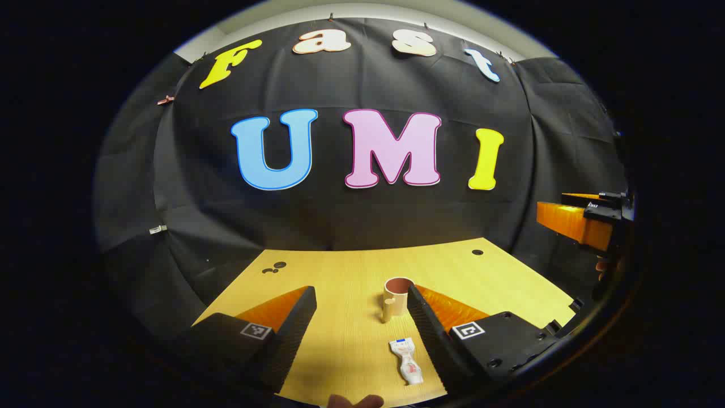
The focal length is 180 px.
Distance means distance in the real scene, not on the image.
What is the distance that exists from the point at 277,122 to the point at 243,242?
57.8cm

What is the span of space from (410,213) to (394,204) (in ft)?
0.26

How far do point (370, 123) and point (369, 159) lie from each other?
0.15m

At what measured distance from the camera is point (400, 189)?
0.66 m

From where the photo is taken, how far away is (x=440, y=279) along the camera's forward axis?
20.68 inches

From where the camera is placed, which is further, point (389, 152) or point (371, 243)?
point (371, 243)

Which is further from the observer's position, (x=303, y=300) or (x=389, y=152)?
(x=389, y=152)

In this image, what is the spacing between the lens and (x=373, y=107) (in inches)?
21.09

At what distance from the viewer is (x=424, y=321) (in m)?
0.09

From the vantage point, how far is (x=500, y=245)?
80.2 cm

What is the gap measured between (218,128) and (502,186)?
1.29 m

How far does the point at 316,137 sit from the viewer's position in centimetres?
56.1

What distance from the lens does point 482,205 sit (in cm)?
71.3

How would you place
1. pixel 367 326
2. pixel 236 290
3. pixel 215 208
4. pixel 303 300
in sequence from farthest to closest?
pixel 215 208
pixel 236 290
pixel 367 326
pixel 303 300

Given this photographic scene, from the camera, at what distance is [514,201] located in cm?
71.0

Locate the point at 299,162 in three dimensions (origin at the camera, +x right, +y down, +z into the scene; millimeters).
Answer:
(-213, -180, 581)

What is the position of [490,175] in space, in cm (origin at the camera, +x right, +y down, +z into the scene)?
(58.8, -16.8, 65.9)
